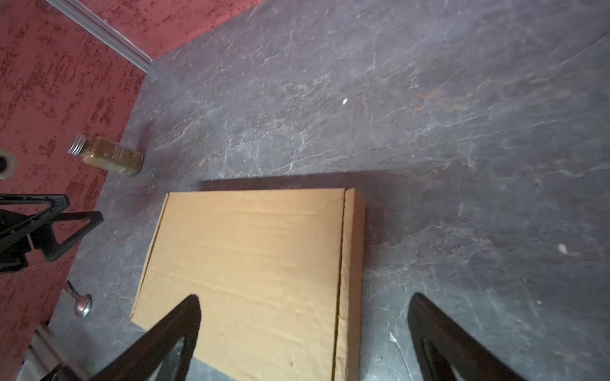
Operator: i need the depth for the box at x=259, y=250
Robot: The box at x=259, y=250 sits about 0.212 meters away.
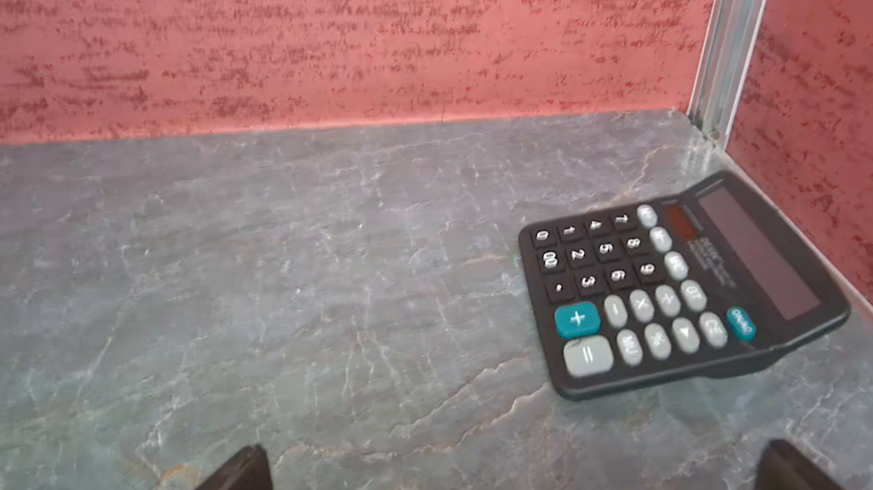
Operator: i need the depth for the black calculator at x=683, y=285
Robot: The black calculator at x=683, y=285 sits about 0.261 meters away.
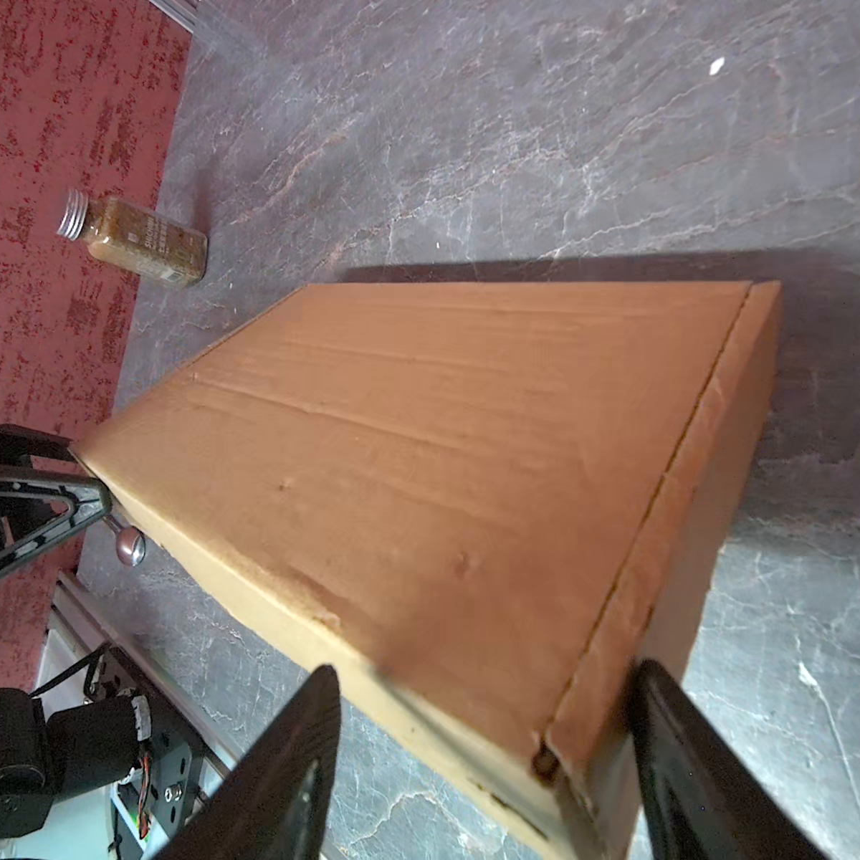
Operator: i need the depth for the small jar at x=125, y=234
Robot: The small jar at x=125, y=234 sits about 0.447 meters away.
